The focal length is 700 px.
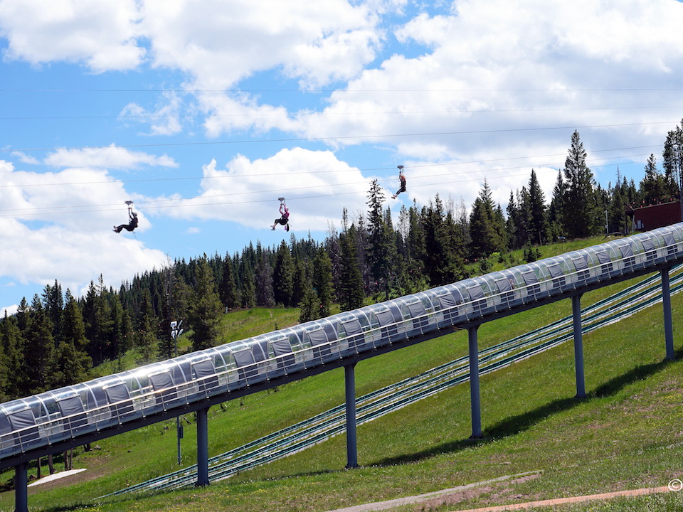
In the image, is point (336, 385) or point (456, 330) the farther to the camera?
point (336, 385)

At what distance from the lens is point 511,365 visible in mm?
58117

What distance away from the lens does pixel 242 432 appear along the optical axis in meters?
62.9

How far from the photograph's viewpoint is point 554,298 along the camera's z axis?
47.5m

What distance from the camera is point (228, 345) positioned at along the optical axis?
39.8 metres

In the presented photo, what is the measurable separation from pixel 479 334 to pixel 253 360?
3914cm

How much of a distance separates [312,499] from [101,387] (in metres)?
13.8

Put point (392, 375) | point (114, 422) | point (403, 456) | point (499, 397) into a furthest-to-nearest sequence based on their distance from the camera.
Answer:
1. point (392, 375)
2. point (499, 397)
3. point (403, 456)
4. point (114, 422)

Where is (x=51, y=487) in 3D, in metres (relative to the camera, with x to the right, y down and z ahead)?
(-25.39, 20.32, 63.03)

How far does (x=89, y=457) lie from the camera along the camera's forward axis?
78.1m

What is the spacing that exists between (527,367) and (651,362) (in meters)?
10.3

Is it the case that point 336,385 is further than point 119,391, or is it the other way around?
point 336,385

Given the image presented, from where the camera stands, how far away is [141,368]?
122 ft

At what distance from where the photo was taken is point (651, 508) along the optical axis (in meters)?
15.9

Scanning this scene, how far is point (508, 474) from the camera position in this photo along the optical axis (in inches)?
1114

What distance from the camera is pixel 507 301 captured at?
45.9m

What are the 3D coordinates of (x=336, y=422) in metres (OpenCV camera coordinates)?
(-0.35, 13.28, 56.33)

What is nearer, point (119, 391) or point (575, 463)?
point (575, 463)

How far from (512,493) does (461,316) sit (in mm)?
22154

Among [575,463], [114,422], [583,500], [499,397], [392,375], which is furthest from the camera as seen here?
[392,375]

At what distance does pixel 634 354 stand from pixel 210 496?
34146 mm

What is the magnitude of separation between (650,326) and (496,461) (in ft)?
97.1

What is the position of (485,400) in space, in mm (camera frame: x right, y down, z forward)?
(10419, 10473, 50473)
